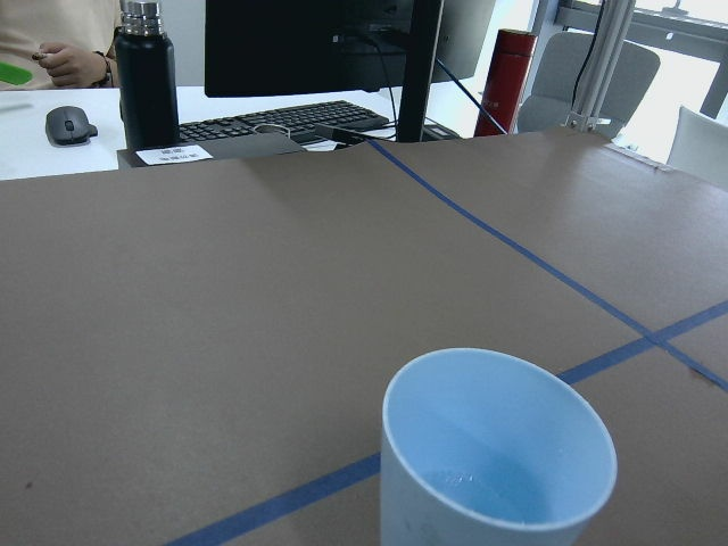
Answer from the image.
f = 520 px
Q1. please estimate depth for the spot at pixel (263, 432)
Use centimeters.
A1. 26.6 centimeters

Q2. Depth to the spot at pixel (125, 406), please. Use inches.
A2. 10.6 inches

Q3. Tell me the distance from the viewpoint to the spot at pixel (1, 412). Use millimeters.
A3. 259 millimeters

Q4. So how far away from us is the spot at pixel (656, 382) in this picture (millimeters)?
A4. 335 millimeters

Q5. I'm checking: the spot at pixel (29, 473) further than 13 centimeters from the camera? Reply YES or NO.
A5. YES

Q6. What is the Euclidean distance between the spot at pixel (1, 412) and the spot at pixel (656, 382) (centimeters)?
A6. 37.4 centimeters

